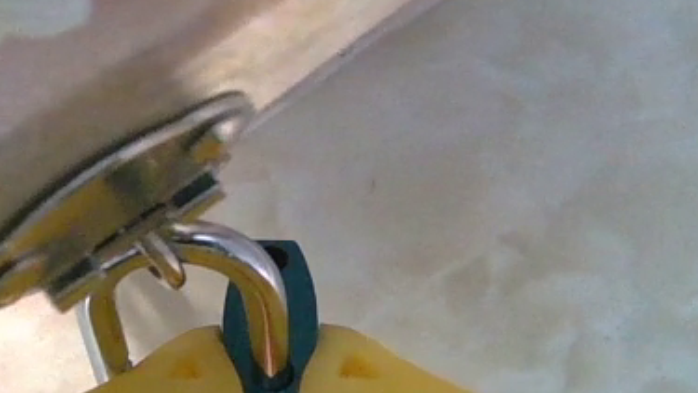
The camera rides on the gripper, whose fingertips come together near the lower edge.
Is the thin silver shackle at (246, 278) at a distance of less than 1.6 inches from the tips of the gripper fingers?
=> Yes.
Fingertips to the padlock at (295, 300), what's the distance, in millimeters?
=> 14 millimeters.
